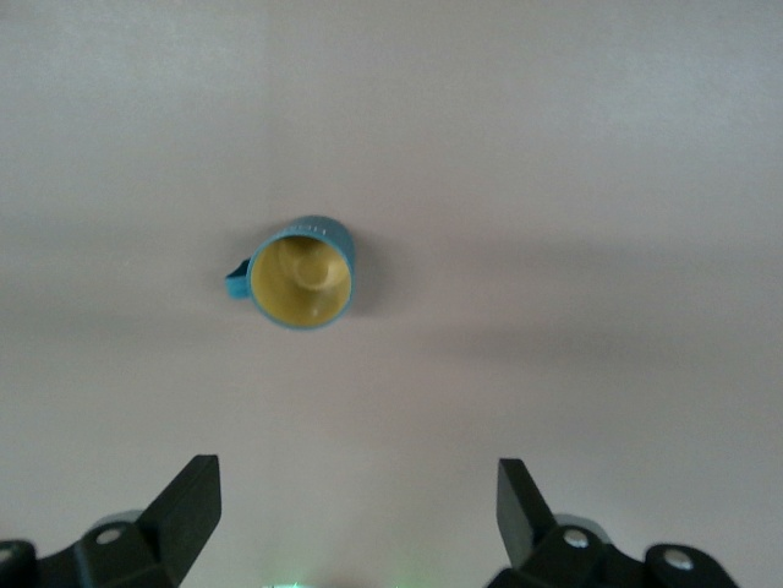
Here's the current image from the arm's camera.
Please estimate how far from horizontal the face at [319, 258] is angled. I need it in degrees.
1 deg
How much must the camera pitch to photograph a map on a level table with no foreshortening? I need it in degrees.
18 deg
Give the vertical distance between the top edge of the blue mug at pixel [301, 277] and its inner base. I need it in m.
0.092 metres
